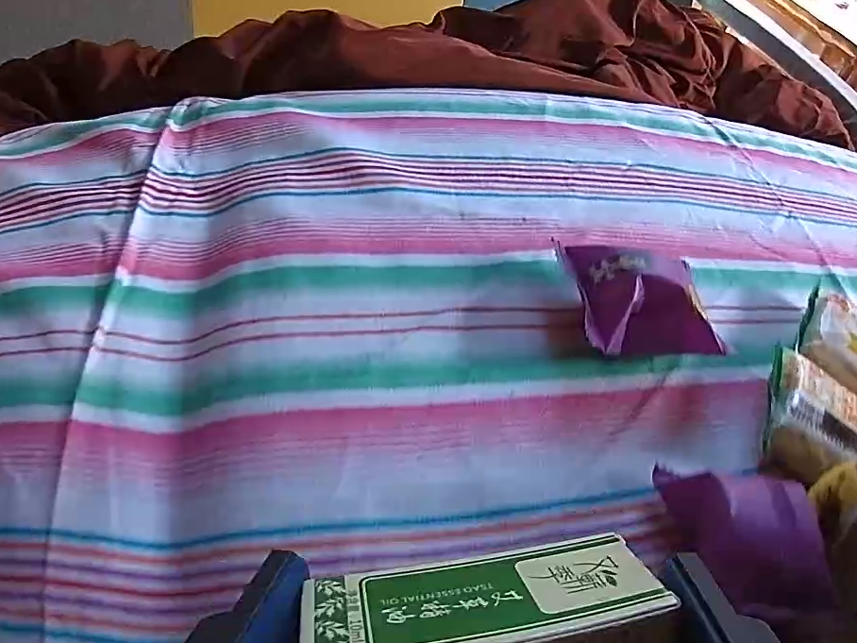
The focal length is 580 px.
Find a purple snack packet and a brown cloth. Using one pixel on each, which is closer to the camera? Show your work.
Purple snack packet: at (639, 294), depth ≈ 19.7 cm
Brown cloth: at (592, 38), depth ≈ 41.9 cm
Comparison: 19.7 < 41.9
Answer: purple snack packet
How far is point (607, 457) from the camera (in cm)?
19.0
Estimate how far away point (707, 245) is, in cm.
27.0
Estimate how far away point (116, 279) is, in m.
0.194
